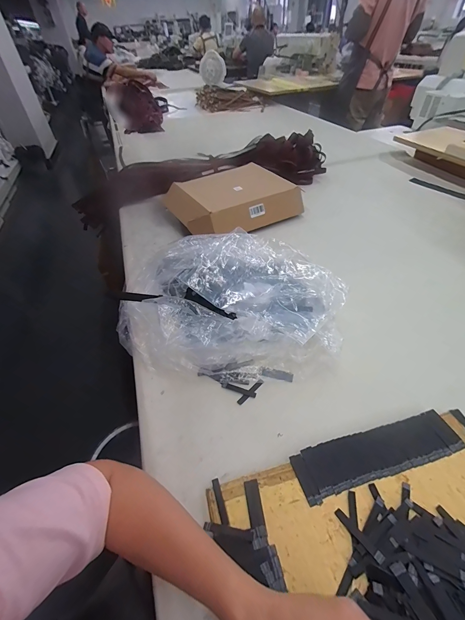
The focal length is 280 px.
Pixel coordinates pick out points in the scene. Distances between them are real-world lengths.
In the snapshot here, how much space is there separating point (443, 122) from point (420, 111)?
0.775 feet

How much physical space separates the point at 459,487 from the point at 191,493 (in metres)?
0.351

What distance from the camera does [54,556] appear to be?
9.46 inches

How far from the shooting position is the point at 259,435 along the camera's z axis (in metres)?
0.428

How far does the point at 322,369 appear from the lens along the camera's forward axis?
50.2cm

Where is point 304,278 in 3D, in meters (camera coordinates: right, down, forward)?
(0.150, -0.066, 0.582)

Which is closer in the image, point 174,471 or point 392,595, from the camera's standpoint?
point 392,595

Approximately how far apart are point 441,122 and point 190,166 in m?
1.269

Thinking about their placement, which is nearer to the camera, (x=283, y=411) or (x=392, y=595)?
(x=392, y=595)

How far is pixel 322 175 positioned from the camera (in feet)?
3.700

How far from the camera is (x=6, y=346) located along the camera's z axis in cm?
167.1

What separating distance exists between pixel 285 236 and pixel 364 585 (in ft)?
2.309

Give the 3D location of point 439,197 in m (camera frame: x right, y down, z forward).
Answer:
(0.740, -0.402, 1.001)

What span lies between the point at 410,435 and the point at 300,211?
2.317 ft

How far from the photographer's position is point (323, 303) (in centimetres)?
53.7

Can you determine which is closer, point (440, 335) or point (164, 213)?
point (440, 335)

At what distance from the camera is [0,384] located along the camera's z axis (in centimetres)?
143.5

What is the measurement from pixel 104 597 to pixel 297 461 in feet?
1.137

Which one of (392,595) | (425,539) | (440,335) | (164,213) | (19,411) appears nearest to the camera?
(392,595)

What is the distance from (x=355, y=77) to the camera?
2.180 meters

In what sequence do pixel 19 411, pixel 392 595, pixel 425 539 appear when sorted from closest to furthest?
pixel 392 595, pixel 425 539, pixel 19 411

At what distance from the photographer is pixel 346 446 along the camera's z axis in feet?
1.314

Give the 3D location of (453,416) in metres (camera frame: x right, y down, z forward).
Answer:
(0.346, 0.168, 0.439)
